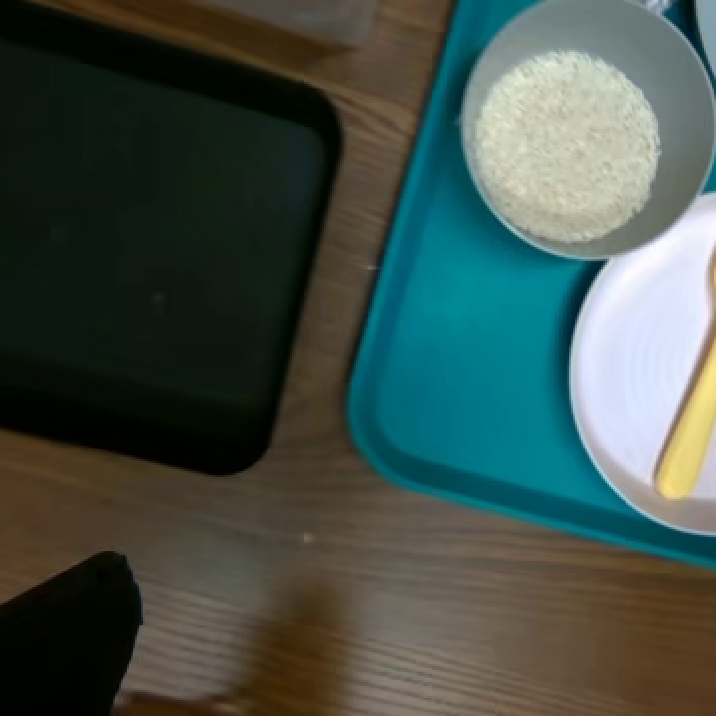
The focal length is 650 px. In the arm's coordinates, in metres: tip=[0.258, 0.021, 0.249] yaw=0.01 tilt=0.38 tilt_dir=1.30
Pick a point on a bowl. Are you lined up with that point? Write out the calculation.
Bowl: pixel (611, 28)
Spot straight below the gripper: (379, 382)
Gap right in the picture ≈ 0.109 m
Gap up in the picture ≈ 0.173 m
Picture right, in the arm's axes = (cos(yaw), sin(yaw)) = (cos(0.01), sin(0.01)) = (1.000, 0.010)
Picture up, in the arm's axes = (-sin(yaw), cos(yaw)) = (-0.010, 1.000)
Move = gap right · picture right + gap up · picture up = 0.109 · (1.000, 0.010) + 0.173 · (-0.010, 1.000) = (0.107, 0.174) m
Target = tip + move = (0.258, 0.021) + (0.107, 0.174) = (0.365, 0.195) m
Distance to move = √(0.107² + 0.174²) = 0.204 m
Lined up (within 0.02 m)? 0.204 ≥ 0.02, so no
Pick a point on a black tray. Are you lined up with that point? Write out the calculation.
Black tray: pixel (66, 176)
Spot straight below the gripper: (379, 382)
Gap right in the picture ≈ -0.155 m
Gap up in the picture ≈ 0.104 m
Picture right, in the arm's axes = (cos(yaw), sin(yaw)) = (cos(0.01), sin(0.01)) = (1.000, 0.010)
Picture up, in the arm's axes = (-sin(yaw), cos(yaw)) = (-0.010, 1.000)
Move = gap right · picture right + gap up · picture up = -0.155 · (1.000, 0.010) + 0.104 · (-0.010, 1.000) = (-0.156, 0.102) m
Target = tip + move = (0.258, 0.021) + (-0.156, 0.102) = (0.102, 0.123) m
Distance to move = √((-0.156)² + 0.102²) = 0.186 m
Lined up (within 0.02 m)? 0.186 ≥ 0.02, so no
